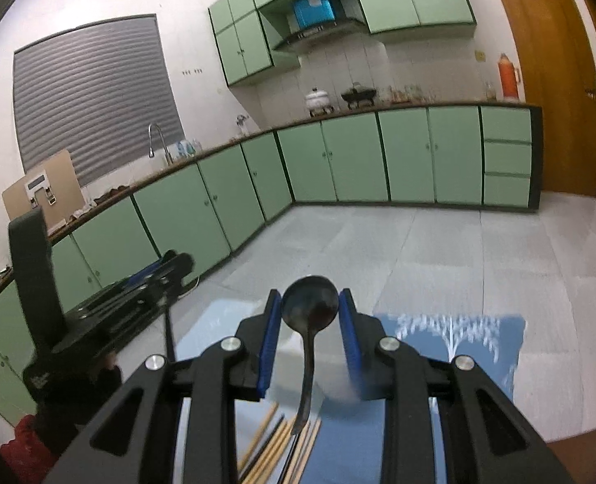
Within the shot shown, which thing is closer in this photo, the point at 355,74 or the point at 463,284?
the point at 463,284

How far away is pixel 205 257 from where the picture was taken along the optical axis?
5.389 feet

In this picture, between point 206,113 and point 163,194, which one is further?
point 206,113

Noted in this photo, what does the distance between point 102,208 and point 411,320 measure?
1.469 meters

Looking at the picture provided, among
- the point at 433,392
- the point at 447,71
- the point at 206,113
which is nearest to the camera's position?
the point at 433,392

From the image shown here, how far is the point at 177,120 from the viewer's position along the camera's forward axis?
1856 millimetres

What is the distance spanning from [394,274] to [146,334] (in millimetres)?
1494

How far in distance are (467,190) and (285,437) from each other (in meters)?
1.800

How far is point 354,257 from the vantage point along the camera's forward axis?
1459 millimetres

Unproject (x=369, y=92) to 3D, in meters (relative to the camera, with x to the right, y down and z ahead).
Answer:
(0.556, -1.180, 1.686)

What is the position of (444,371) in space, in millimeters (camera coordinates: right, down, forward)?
(48, 43, 65)

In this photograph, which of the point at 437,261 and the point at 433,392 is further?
the point at 437,261

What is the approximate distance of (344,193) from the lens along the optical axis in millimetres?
2066

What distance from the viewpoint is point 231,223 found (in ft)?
5.874

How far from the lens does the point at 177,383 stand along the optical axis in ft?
0.211

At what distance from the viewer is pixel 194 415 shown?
49mm

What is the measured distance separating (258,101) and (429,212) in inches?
86.56

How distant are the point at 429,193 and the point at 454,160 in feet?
1.051

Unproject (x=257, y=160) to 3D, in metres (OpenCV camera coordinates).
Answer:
(-0.335, -0.665, 1.969)

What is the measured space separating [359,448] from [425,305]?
91.4cm

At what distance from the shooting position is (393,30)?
3.890 feet

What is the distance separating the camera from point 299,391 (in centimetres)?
32.0

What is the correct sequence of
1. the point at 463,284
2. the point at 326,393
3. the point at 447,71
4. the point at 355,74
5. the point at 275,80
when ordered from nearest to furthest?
the point at 326,393
the point at 463,284
the point at 447,71
the point at 355,74
the point at 275,80
